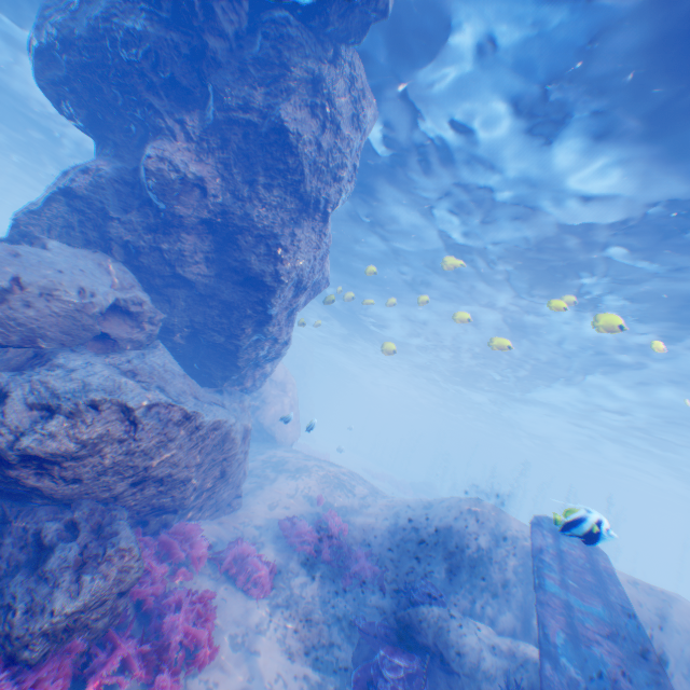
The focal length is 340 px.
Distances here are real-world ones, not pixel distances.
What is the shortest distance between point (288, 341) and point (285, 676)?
8249mm

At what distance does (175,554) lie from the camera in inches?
286

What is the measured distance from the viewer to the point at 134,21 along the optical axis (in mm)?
6566

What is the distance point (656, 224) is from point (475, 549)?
35.9ft

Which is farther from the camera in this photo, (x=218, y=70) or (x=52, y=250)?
(x=218, y=70)

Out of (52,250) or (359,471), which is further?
(359,471)

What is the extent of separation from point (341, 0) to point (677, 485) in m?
61.0

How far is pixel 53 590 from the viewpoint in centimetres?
441

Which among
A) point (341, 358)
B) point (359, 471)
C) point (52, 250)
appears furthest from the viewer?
point (341, 358)

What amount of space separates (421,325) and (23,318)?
22.6 metres

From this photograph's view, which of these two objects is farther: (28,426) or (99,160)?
(99,160)

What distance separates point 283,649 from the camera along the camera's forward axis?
7.09 metres

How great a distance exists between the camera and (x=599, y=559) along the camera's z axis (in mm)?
8242

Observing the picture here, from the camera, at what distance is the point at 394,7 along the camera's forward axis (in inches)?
296

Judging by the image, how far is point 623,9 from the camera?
20.2 feet

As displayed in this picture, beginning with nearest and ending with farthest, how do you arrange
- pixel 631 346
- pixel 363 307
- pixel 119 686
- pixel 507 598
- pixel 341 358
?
1. pixel 119 686
2. pixel 507 598
3. pixel 631 346
4. pixel 363 307
5. pixel 341 358

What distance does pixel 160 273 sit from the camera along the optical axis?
880 cm

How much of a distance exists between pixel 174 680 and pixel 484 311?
18932 millimetres

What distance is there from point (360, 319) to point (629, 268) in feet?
66.4

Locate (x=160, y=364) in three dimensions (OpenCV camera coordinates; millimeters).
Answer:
(-4367, 471, 8148)

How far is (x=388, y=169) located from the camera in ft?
39.8

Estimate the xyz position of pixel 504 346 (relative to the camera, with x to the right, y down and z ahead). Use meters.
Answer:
(4.93, 0.05, 10.70)

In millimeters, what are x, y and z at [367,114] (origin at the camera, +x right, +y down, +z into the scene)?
(564, -5874, 8805)
